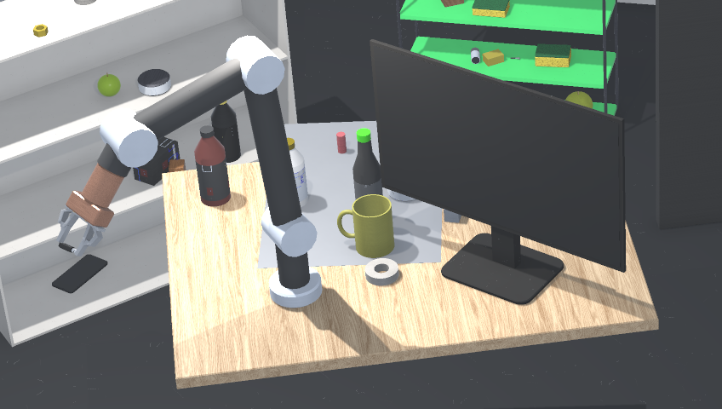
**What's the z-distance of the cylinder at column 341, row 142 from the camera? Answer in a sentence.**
The image puts the cylinder at column 341, row 142 at a depth of 5.46 m.

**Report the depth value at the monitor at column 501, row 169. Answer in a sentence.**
From the lens, the monitor at column 501, row 169 is about 4.92 m away.

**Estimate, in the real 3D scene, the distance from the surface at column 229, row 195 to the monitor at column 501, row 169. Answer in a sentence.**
The Euclidean distance from the surface at column 229, row 195 to the monitor at column 501, row 169 measures 0.73 m.

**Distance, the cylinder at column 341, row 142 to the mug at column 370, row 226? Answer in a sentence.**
The distance from the cylinder at column 341, row 142 to the mug at column 370, row 226 is 0.41 m.

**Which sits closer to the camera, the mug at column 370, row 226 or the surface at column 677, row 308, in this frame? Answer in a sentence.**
Out of the mug at column 370, row 226 and the surface at column 677, row 308, closest to the camera is the mug at column 370, row 226.

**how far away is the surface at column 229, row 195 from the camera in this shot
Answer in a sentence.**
The surface at column 229, row 195 appears at a camera distance of 5.36 m.

